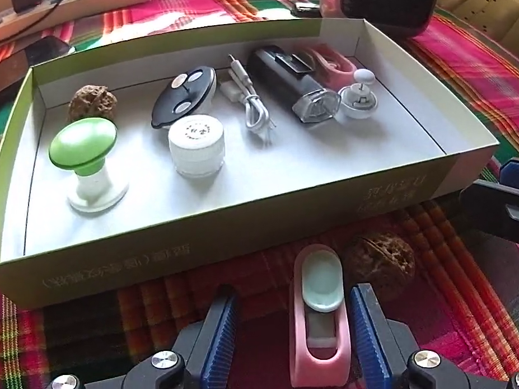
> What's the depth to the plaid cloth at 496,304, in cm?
Roughly 14.0 centimeters
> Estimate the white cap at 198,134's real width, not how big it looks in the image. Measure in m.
Roughly 0.025 meters
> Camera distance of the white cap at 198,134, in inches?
Roughly 6.0 inches
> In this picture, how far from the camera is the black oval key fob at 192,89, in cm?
Roughly 17.3 centimeters
